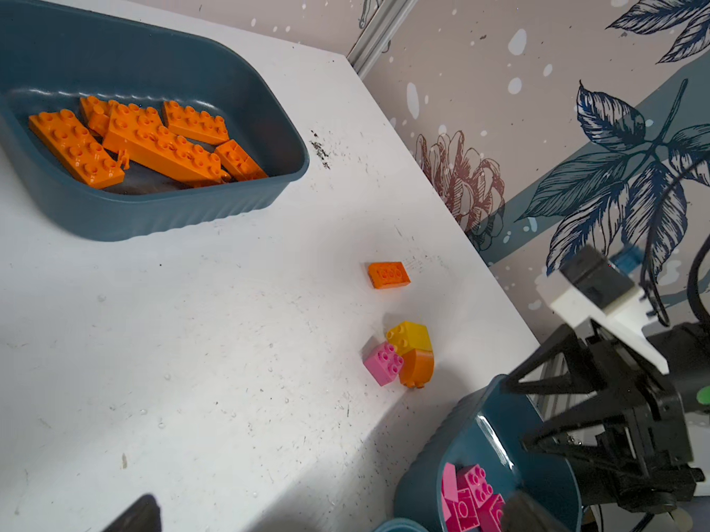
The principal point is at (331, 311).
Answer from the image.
x, y, z in cm of the pink square relative to the camera (x right, y down, z forward)? (5.4, 5.4, 37.4)
